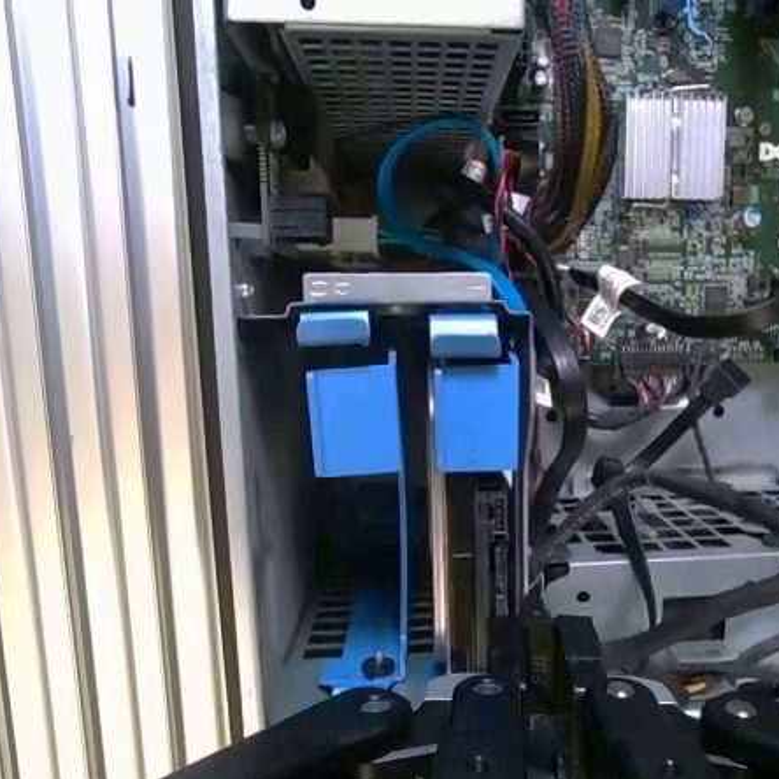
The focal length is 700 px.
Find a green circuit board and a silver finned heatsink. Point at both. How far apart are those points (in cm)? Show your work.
Green circuit board: pixel (693, 253), depth ≈ 30.6 cm
Silver finned heatsink: pixel (678, 127), depth ≈ 28.9 cm
Difference across the image ≈ 5.0 cm
Depth difference = 30.6 - 28.9 = 1.7 cm
Total distance = √(difference across the image² + depth difference²) = √(5.0² + 1.7²) = 5.3 cm
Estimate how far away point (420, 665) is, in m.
0.21
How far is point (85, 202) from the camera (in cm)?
29.3
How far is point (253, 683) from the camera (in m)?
0.16
